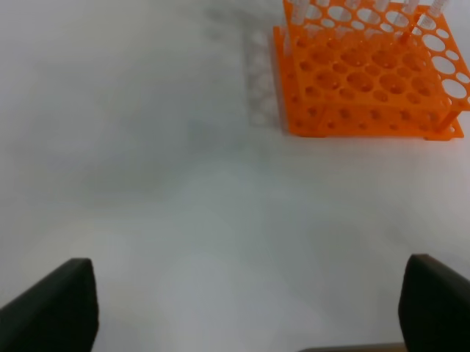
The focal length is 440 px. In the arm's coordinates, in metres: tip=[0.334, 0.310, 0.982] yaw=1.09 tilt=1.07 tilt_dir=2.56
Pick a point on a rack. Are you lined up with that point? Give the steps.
Rack: at (367, 81)
Spot straight below the gripper: below the picture
Gap right in the picture: about 0.172 m
Gap up in the picture: about 0.322 m
Picture right, in the arm's axes = (cos(yaw), sin(yaw)) = (cos(1.09), sin(1.09)) = (0.462, 0.887)
Picture up, in the arm's axes = (-sin(yaw), cos(yaw)) = (-0.887, 0.462)
Move = gap right * picture right + gap up * picture up = 0.172 * (0.462, 0.887) + 0.322 * (-0.887, 0.462) = (-0.206, 0.301) m
Target = tip + move = (0.334, 0.310) + (-0.206, 0.301) = (0.128, 0.611) m
Length of the move = sqrt((-0.206)^2 + 0.301^2) = 0.365 m
Lined up (within 0.02 m)? 0.365 >= 0.02, so no
